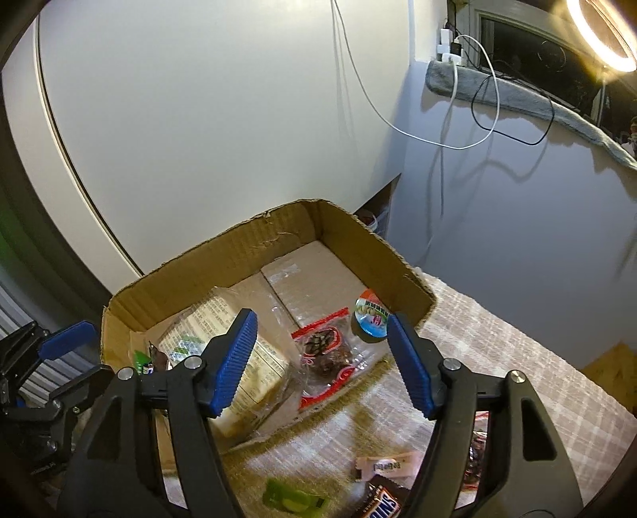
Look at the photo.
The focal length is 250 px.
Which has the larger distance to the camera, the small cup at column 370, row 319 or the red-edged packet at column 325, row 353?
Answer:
the small cup
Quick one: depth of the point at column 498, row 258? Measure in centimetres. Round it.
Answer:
55 centimetres
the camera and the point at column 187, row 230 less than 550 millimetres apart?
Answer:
yes
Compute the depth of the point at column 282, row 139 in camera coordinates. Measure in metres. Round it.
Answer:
0.29 metres
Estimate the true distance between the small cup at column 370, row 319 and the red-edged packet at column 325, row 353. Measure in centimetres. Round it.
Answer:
6 centimetres
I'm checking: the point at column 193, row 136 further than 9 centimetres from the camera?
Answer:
yes
